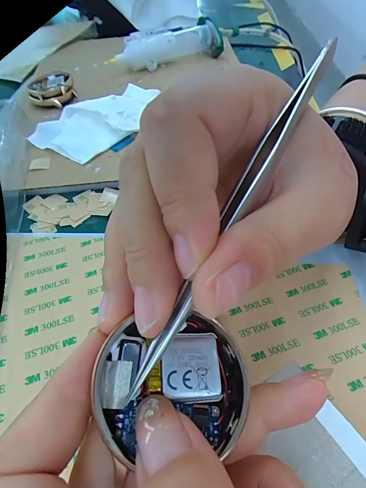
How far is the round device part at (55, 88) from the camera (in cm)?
30.5
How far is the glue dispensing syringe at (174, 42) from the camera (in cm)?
35.1
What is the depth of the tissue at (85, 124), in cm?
26.6
